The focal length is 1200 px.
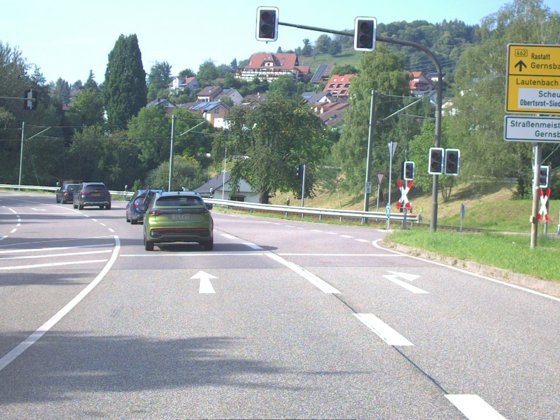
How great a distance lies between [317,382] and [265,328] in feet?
12.2

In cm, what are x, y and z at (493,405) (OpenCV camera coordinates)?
(153, 139, 863)

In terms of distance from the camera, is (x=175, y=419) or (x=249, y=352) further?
(x=249, y=352)

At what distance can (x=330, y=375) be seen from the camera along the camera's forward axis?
9855 millimetres

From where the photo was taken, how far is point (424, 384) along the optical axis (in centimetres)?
951

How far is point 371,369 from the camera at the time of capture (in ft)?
33.5

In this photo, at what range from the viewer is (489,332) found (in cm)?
1312

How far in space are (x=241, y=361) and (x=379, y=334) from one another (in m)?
2.60

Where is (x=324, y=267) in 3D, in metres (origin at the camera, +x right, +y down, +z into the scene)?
(0.87, 1.11, 23.32)

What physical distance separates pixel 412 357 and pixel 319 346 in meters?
1.05

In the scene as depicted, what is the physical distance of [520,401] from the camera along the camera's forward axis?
28.6 feet

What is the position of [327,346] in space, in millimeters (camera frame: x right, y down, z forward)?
(464, 1319, 11693)

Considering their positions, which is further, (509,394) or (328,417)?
(509,394)

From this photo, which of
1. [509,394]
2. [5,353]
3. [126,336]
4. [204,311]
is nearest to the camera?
[509,394]

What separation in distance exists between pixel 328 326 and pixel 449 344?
1.79 m

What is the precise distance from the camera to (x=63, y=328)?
13.0m

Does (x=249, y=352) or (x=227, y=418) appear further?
(x=249, y=352)

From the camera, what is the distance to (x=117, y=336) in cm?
1231

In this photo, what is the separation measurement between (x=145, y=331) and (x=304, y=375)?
11.3 ft

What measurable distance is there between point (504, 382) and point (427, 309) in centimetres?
561

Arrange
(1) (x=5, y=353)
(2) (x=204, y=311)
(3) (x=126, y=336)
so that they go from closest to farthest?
(1) (x=5, y=353)
(3) (x=126, y=336)
(2) (x=204, y=311)

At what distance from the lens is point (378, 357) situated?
36.1 feet

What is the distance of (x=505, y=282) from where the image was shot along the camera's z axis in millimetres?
19916
